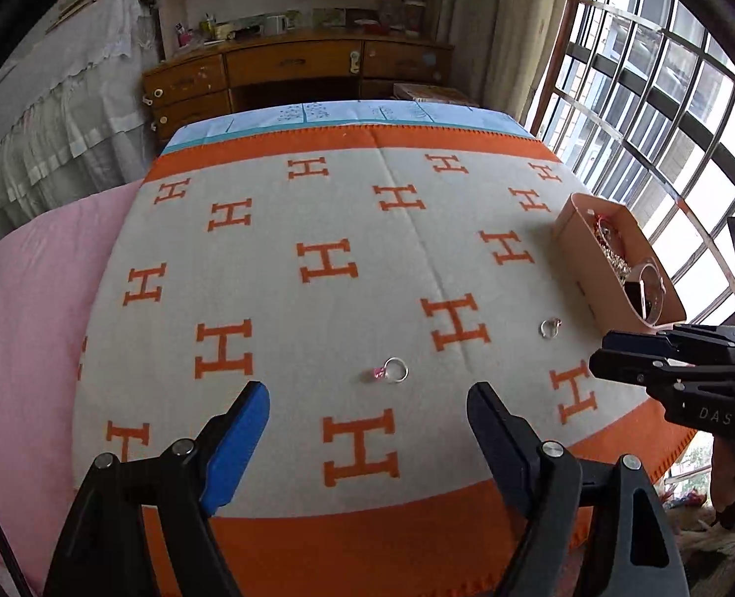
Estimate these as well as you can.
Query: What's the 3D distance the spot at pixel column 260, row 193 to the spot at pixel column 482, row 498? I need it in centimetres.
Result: 33.6
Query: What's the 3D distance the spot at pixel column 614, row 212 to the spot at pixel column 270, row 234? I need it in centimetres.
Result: 41.7
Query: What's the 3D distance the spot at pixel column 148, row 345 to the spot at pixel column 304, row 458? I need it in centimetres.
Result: 15.1
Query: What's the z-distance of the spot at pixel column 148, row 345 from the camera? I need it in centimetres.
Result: 19.3
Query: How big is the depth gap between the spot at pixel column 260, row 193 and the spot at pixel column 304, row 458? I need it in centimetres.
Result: 13.3
